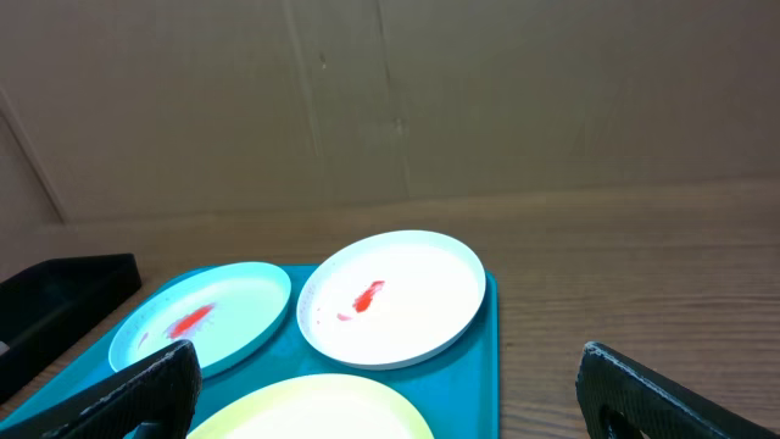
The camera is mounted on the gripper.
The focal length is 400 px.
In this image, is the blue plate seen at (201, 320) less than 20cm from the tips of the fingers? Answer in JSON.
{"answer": false}
